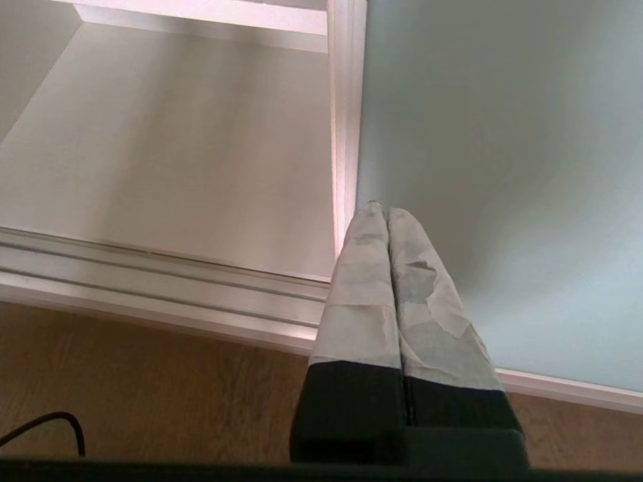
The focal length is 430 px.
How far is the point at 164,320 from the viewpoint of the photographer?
66.5 cm

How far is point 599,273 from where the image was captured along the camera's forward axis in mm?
327

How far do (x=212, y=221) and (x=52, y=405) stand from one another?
0.36m

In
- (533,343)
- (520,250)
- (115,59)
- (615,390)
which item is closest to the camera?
(520,250)

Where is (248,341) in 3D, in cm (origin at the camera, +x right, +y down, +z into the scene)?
(-11.6, 16.1, 69.9)

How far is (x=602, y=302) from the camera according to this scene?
0.37 metres

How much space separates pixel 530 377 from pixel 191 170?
0.63m

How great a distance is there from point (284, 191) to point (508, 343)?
0.42 m

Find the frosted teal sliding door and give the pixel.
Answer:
(569, 167)

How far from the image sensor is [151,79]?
2.778 feet

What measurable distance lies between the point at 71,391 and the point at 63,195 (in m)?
0.32

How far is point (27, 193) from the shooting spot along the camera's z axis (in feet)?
2.45

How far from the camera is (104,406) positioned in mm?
665

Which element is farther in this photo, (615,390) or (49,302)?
(49,302)

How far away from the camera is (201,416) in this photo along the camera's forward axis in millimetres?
655

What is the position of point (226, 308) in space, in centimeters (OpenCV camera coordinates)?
(-14.2, 10.1, 65.6)

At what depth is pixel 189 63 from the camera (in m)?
0.86
